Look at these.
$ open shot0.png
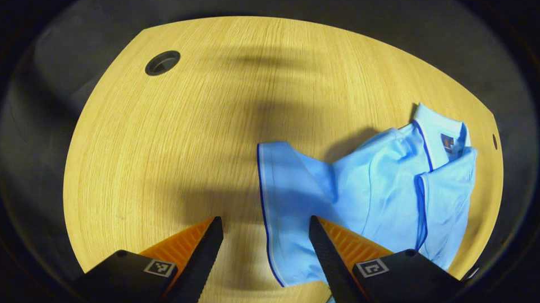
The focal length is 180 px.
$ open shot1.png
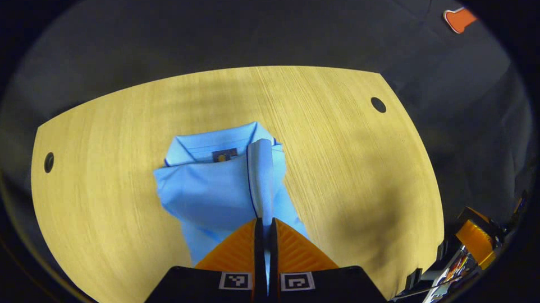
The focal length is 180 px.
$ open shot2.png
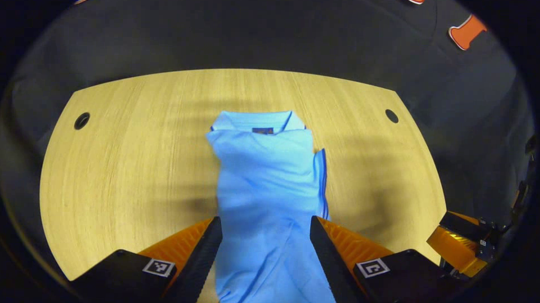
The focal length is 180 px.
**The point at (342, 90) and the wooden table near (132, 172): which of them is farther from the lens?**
the point at (342, 90)

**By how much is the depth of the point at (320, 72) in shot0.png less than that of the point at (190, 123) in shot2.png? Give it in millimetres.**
130 millimeters

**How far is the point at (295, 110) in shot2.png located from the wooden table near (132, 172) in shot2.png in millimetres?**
364 millimeters

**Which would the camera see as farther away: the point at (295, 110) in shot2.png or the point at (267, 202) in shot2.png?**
the point at (295, 110) in shot2.png

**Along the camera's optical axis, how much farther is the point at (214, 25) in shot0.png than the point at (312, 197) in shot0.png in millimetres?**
69 millimeters

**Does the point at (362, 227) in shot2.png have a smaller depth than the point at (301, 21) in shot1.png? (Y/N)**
N

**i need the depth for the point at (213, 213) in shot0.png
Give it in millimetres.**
157 millimeters

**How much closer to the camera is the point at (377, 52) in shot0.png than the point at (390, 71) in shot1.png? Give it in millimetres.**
205 millimeters

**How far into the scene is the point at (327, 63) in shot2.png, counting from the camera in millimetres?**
406 millimeters

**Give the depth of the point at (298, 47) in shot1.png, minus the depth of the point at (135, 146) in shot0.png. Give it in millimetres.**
141 millimeters

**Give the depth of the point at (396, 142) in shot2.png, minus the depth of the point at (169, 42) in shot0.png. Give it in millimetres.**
179 millimeters

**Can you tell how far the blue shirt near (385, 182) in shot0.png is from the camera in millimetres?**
162 millimeters

